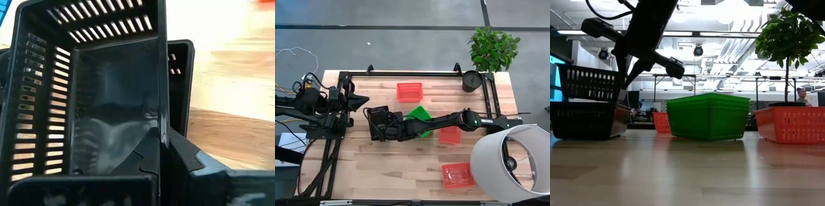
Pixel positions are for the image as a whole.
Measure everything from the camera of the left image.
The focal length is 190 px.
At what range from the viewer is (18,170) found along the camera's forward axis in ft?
0.473

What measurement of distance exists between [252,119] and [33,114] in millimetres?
200

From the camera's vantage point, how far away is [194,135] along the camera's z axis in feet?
0.627

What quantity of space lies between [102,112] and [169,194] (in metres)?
0.113

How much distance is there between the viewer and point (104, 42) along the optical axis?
19.3cm

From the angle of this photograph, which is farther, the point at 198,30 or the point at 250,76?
the point at 198,30

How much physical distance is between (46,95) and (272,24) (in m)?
0.239

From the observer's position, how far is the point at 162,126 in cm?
9.2

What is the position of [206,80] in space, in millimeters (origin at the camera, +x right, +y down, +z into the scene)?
(76, -24, 201)

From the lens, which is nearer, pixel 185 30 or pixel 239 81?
pixel 239 81

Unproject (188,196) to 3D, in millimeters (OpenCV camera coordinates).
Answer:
(17, 31, 60)

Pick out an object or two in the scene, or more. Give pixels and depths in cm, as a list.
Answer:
- black basket (92,97): 18.7 cm

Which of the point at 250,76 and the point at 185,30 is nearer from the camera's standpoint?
the point at 250,76

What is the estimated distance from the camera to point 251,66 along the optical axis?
7.32 inches

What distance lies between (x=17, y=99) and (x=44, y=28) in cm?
7.1

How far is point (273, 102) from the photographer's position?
0.169 m

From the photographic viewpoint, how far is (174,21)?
23.7cm

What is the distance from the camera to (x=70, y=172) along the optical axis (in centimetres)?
17.6
